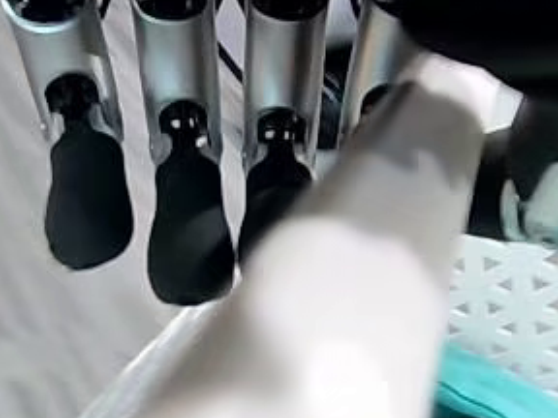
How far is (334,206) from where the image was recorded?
0.290 ft

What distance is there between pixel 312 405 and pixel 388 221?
3.2cm

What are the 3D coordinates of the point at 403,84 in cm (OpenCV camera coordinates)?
(2.2, -2.3, 11.0)

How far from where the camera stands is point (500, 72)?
2.82 inches

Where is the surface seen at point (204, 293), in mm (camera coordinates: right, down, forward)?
(-16, 17, 123)

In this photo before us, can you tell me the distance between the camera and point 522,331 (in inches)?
10.63

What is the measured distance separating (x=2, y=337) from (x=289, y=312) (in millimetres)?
978

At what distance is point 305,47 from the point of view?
115mm

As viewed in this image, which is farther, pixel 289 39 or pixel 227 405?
pixel 289 39

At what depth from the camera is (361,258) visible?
0.269 ft

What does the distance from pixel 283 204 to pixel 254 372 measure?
0.058 metres

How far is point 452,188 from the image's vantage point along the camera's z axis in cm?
9.8

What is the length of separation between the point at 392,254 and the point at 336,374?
2.2 centimetres

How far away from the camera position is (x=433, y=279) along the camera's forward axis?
3.43 inches

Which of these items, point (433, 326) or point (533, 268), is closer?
point (433, 326)

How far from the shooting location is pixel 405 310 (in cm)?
8.0

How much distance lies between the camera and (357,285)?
0.258 ft

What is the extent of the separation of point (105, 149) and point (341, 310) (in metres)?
0.075

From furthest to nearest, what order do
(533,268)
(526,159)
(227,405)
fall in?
1. (533,268)
2. (526,159)
3. (227,405)

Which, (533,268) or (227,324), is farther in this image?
(533,268)

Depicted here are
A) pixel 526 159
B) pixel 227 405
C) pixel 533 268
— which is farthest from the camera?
pixel 533 268

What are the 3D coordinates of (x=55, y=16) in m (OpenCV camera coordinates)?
(-0.043, -0.037, 0.112)

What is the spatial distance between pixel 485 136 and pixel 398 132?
0.060 ft
